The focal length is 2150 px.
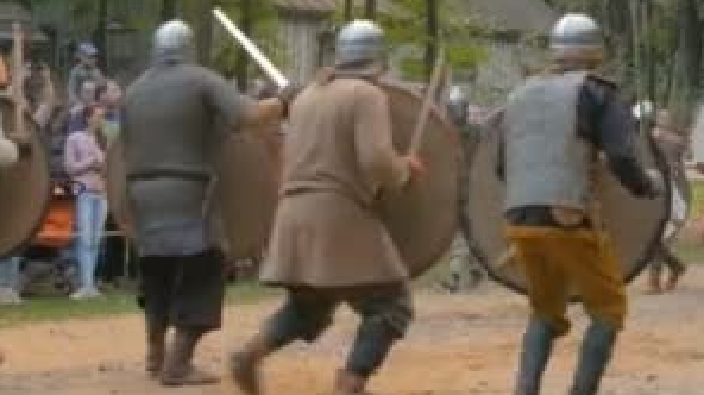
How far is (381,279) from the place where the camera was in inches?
370

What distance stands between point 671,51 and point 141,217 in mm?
45595

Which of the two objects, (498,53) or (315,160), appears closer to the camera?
(315,160)

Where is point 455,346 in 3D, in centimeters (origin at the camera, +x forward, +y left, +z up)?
(1281, -62, -88)

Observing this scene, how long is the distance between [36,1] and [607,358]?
2065 cm

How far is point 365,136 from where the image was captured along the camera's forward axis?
9.36 meters

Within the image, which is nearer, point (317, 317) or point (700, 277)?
point (317, 317)

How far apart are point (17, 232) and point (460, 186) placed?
95.0 inches

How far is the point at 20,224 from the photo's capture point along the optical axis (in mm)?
11074

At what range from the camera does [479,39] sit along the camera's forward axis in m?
39.0

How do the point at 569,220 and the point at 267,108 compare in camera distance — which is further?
the point at 267,108

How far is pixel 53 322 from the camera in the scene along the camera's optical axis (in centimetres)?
1495

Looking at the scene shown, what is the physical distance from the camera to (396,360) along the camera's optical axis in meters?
12.0

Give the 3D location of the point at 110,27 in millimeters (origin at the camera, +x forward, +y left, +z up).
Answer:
(30030, 3357, 2368)

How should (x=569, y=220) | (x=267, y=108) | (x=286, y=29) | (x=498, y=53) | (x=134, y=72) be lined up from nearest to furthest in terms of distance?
(x=569, y=220) → (x=267, y=108) → (x=134, y=72) → (x=286, y=29) → (x=498, y=53)

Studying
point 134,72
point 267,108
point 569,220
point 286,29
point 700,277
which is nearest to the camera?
point 569,220

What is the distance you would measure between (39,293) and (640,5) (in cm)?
3442

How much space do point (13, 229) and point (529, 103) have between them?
3.35m

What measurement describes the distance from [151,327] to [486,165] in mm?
1899

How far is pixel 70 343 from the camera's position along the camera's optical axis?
1340 cm

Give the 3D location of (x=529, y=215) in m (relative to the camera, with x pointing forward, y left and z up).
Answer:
(8.77, -0.72, -0.07)

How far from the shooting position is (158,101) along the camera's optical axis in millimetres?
10607

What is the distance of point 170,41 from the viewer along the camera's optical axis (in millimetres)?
10807
